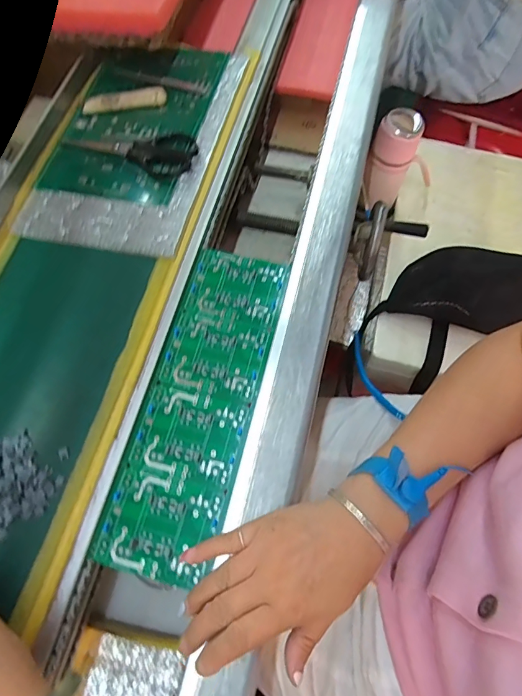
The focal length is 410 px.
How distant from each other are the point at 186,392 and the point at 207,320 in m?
0.072

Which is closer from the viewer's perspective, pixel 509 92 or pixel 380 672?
pixel 380 672

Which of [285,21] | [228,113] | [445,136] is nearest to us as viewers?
[228,113]

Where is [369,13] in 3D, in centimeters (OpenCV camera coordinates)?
(13.9, -42.9, 53.0)

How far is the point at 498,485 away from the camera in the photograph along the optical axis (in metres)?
0.291

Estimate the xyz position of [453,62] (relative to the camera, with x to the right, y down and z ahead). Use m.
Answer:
(0.368, -0.546, 0.789)

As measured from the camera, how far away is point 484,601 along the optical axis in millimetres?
255

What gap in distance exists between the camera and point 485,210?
0.697 m

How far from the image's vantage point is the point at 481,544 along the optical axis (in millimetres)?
285

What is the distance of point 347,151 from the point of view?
0.450 metres

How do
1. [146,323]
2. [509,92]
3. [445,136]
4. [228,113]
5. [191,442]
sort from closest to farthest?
[191,442]
[146,323]
[228,113]
[509,92]
[445,136]

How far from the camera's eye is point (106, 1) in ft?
1.663

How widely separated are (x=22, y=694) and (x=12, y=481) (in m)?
0.140

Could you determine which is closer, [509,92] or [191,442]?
[191,442]

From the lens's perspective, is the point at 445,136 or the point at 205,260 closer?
the point at 205,260

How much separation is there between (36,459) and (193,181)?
30.4cm

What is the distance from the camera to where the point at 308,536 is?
0.917 feet

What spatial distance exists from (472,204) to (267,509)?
2.109 ft

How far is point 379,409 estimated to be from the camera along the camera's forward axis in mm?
502

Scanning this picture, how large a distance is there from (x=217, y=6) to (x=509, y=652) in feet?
2.892

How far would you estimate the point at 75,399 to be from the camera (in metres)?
0.349

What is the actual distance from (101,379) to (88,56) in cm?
41.5

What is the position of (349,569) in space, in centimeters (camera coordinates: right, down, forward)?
(5.9, 14.7, 27.3)
